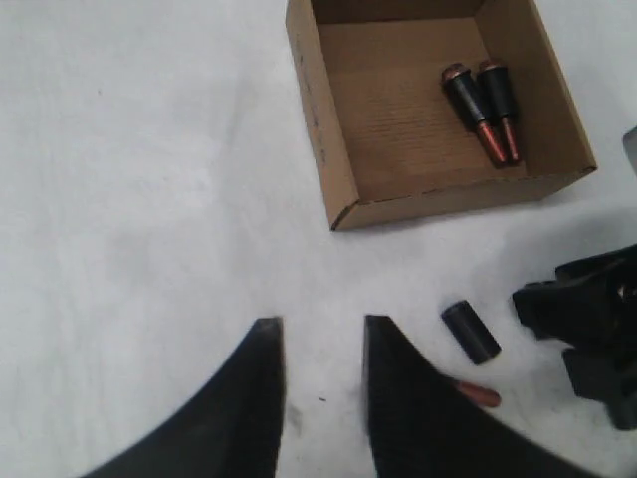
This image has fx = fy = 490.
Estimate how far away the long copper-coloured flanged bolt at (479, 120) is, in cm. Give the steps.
True span ≈ 7.4 cm
Endpoints: (450, 66), (504, 165)
Apparent span = sqrt((504 - 450)^2 + (165 - 66)^2) = 113 px
Distance from the camera = focal length * true span / apparent span = 490 * 7.4 / 113 = 32.1 cm
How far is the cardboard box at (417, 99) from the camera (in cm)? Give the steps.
True span ≈ 15.2 cm
Endpoints: (306, 116), (562, 77)
Apparent span = sqrt((562 - 306)^2 + (116 - 77)^2) = 259 px
Distance from the camera = focal length * true span / apparent span = 490 * 15.2 / 259 = 28.8 cm
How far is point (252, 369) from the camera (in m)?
0.091
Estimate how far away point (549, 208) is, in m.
0.327
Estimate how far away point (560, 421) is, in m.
0.284
